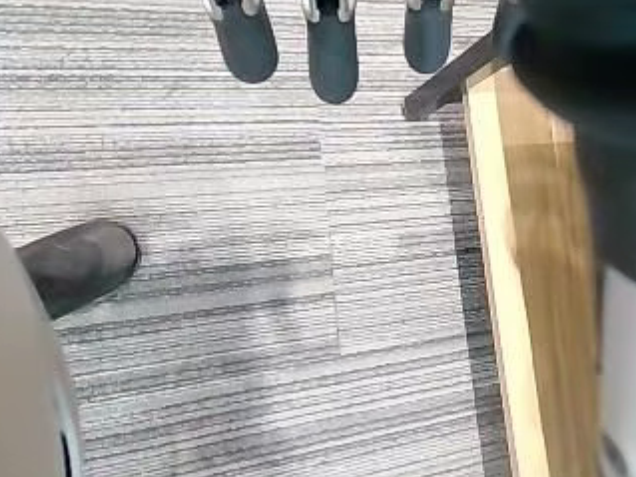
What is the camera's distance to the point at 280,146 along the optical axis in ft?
1.919

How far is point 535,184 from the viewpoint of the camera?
534mm

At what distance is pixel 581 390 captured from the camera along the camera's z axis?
532 mm

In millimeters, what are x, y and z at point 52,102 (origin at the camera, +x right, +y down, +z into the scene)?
(-227, -119, 534)

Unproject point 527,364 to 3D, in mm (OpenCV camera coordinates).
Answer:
(186, 110, 534)

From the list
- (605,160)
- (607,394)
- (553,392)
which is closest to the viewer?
(605,160)

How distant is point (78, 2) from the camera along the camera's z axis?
1.778ft

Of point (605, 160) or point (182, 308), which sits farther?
point (182, 308)

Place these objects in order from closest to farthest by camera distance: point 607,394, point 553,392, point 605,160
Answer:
point 605,160 < point 607,394 < point 553,392

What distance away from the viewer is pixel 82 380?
21.09 inches

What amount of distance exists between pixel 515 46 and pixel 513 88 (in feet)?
1.655

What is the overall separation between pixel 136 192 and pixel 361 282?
0.227 meters

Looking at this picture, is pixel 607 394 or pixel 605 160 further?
pixel 607 394

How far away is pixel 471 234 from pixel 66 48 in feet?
1.412

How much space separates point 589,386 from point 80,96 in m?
0.516

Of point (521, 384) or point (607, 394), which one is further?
point (521, 384)

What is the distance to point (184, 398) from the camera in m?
0.556

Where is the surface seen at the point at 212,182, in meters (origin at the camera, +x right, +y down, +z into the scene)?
(-0.097, -0.053, 0.567)

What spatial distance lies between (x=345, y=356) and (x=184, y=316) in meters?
0.156

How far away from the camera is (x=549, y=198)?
1.758ft

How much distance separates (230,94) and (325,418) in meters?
0.318

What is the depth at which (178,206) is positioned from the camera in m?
0.559

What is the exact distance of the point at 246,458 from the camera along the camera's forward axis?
56.8 cm
